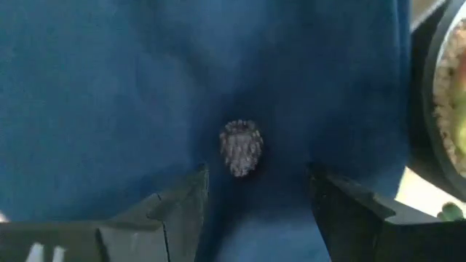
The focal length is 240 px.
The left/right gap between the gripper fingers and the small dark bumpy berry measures 9 millimetres left.
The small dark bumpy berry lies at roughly 109 millimetres from the camera.
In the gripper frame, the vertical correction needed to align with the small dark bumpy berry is 10 millimetres up.
